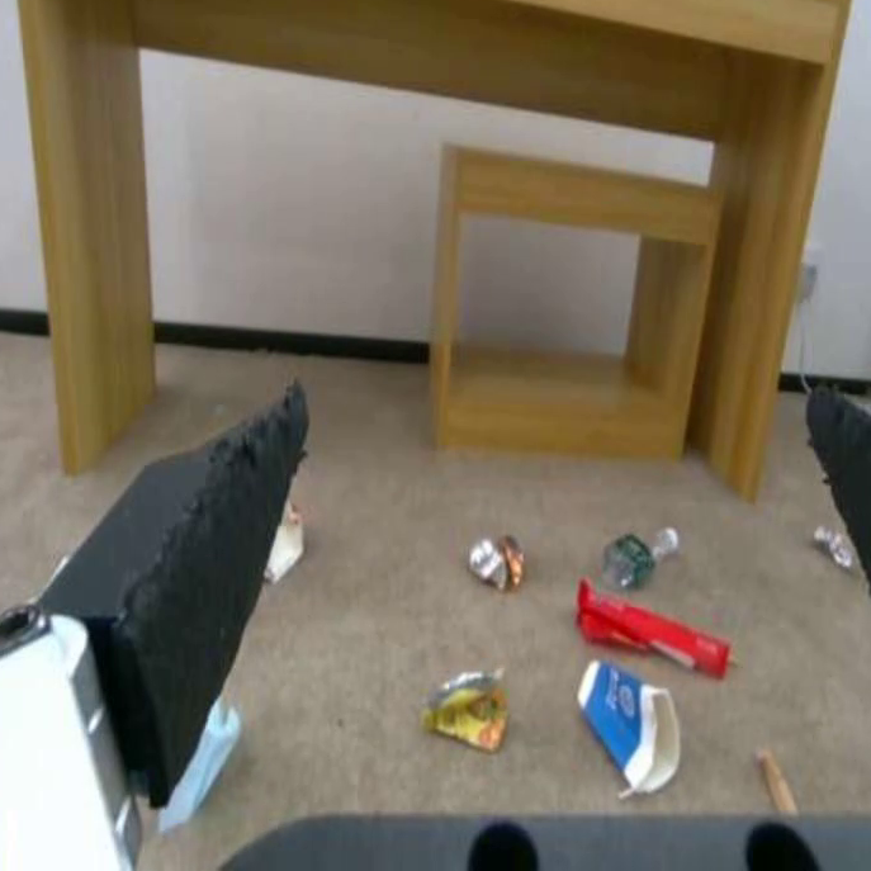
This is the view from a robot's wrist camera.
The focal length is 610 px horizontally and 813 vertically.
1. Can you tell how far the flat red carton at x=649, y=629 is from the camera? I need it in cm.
85.0 centimeters
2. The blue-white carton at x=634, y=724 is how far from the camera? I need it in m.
0.697 meters
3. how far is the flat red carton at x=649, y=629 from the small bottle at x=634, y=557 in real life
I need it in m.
0.139 meters
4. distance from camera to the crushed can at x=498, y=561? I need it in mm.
938 millimeters
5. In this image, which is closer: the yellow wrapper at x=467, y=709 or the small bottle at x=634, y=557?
the yellow wrapper
